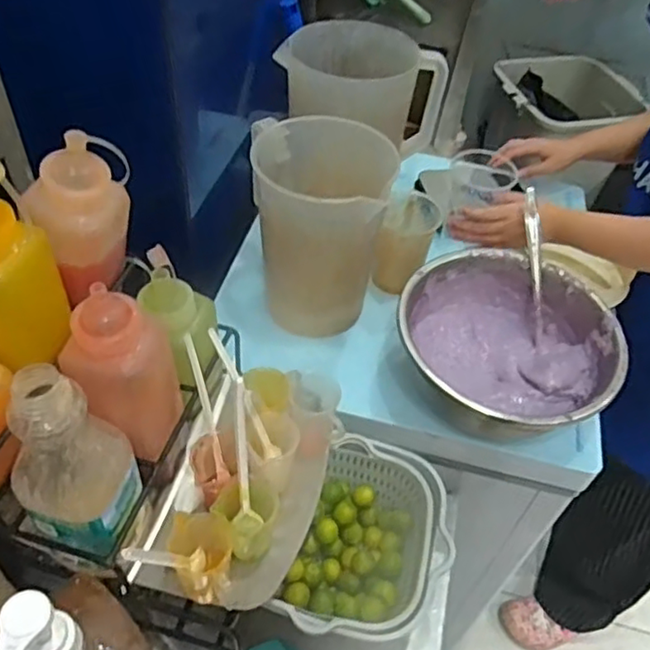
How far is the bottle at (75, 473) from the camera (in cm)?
51.6
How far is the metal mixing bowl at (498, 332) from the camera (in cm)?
80.8
